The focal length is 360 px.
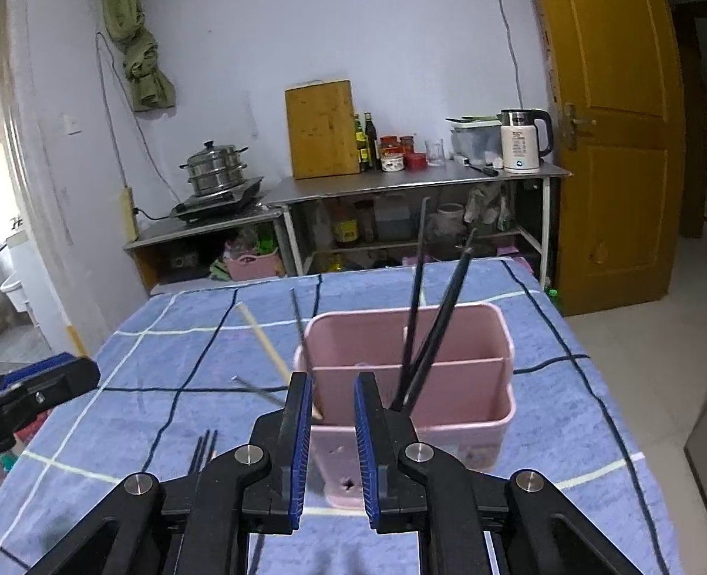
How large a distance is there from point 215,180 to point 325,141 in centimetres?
51.6

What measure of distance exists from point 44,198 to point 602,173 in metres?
2.213

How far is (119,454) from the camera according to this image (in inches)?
13.02

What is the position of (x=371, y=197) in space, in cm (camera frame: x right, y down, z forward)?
(8.6, -40.6, 159.6)

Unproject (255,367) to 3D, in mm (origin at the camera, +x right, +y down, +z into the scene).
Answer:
(-128, 106, 458)

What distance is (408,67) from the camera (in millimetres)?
1411

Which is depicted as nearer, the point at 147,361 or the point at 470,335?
the point at 470,335

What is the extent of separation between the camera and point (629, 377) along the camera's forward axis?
43.64 inches

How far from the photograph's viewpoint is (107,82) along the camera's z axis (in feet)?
3.778

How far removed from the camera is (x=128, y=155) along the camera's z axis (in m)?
1.339

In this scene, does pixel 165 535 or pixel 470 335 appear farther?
pixel 470 335

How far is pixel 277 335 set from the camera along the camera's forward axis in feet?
1.706

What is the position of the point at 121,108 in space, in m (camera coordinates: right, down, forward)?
(-1.052, -0.841, 1.264)

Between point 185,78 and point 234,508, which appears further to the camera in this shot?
point 185,78

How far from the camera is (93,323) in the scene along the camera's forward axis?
118.7 cm

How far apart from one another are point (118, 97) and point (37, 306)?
4.039 feet

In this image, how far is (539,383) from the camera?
350 mm

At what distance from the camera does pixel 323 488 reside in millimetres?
288

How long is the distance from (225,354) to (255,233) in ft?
3.173

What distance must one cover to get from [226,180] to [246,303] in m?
0.965

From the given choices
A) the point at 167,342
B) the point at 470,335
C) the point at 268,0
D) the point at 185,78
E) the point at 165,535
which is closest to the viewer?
the point at 165,535

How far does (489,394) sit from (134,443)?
393 millimetres

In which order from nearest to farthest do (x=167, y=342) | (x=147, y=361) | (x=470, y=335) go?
1. (x=470, y=335)
2. (x=147, y=361)
3. (x=167, y=342)
